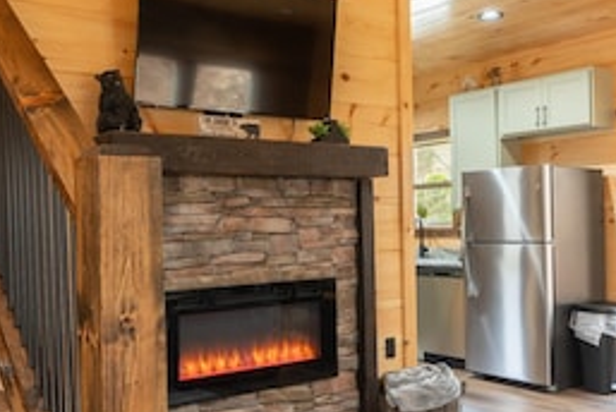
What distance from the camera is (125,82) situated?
119 inches

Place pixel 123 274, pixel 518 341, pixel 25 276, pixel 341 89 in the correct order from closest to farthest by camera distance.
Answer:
pixel 123 274
pixel 25 276
pixel 341 89
pixel 518 341

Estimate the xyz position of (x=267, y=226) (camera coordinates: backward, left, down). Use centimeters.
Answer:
(-326, 20, 10)

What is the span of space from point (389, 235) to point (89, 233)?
2720mm

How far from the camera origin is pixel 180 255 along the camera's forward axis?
9.80 feet

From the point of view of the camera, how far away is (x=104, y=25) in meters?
2.96

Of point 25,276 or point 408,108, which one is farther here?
point 408,108

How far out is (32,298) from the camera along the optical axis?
1893 millimetres

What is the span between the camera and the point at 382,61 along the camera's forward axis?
12.9 feet

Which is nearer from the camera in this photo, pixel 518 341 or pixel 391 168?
pixel 391 168

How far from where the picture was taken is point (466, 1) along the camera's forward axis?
15.2 ft

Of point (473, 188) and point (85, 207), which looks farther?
point (473, 188)

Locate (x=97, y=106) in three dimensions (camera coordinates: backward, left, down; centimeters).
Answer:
(-291, 89, -42)

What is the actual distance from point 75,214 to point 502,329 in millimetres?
4461

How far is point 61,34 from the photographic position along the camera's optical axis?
9.31 ft

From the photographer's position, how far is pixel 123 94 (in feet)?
9.03

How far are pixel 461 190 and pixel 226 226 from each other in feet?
10.4

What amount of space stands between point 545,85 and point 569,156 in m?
0.63

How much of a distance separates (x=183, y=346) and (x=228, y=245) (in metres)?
0.49

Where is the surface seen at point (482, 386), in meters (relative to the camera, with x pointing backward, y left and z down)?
(-5.25, -1.26, 1.33)

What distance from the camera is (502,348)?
531cm

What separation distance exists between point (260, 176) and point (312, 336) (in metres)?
0.90

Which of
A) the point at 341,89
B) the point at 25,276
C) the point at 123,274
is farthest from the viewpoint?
the point at 341,89
